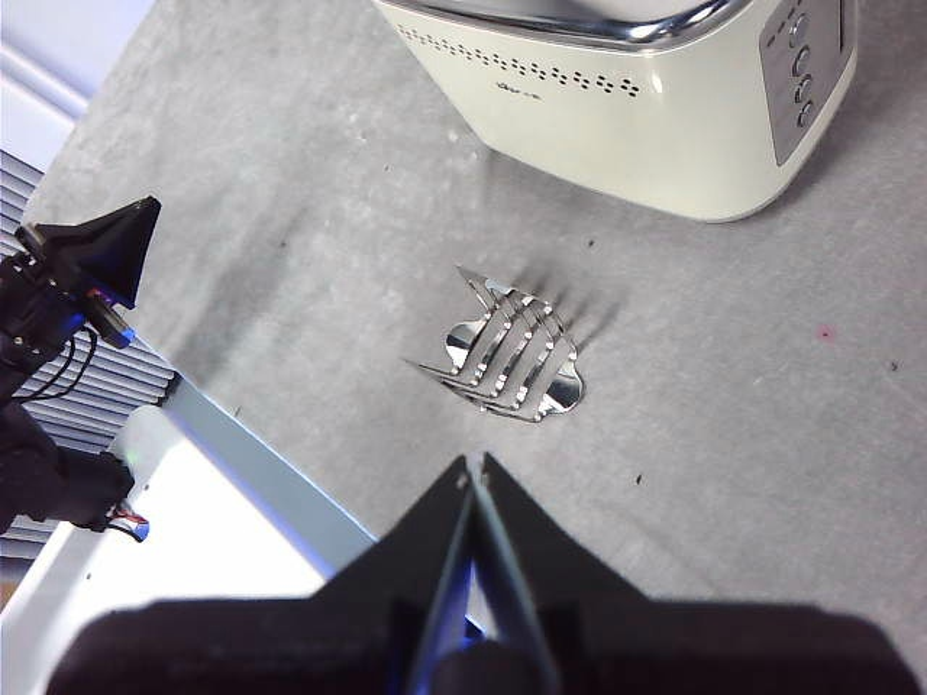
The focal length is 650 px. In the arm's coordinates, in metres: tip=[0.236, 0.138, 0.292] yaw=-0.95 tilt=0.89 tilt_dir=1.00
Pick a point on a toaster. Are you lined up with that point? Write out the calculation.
Toaster: at (681, 107)
Spot straight below the gripper: (687, 602)
Offset right in the picture ≈ 0.043 m
Offset up in the picture ≈ 0.204 m
Picture right, in the arm's axes = (cos(yaw), sin(yaw)) = (cos(-0.95), sin(-0.95)) = (0.582, -0.813)
Picture up, in the arm's axes = (-sin(yaw), cos(yaw)) = (0.813, 0.582)
Move = offset right * picture right + offset up * picture up = 0.043 * (0.582, -0.813) + 0.204 * (0.813, 0.582) = (0.191, 0.084) m
Target = tip + move = (0.236, 0.138) + (0.191, 0.084) = (0.427, 0.222) m
Length of the move = sqrt(0.191^2 + 0.084^2) = 0.209 m
Lined up (within 0.02 m)? 0.209 >= 0.02, so no
